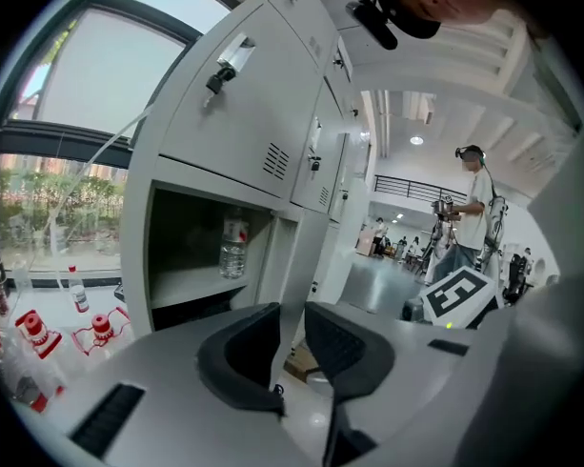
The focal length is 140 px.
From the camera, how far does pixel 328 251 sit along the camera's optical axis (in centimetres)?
77.5

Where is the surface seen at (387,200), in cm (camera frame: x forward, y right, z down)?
(541.1, 404.9, -140.5)

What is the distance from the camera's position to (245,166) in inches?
9.01

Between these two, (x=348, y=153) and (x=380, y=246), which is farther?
(x=380, y=246)

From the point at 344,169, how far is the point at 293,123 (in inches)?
16.15

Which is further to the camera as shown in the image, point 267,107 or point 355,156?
point 355,156

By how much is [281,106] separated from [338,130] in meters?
0.365

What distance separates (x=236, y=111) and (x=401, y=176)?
278.24 inches

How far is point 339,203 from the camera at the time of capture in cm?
67.6

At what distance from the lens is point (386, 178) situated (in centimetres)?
538.2

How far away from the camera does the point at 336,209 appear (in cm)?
65.6

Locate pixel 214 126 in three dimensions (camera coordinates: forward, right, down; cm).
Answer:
(16.4, -11.0, -15.4)

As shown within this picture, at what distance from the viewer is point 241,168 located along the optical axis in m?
0.224

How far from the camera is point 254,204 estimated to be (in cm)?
27.6

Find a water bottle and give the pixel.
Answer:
[233, 246]

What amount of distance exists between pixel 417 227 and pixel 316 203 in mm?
6386

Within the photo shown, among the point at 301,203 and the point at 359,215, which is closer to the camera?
the point at 301,203

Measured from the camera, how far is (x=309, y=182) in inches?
16.24
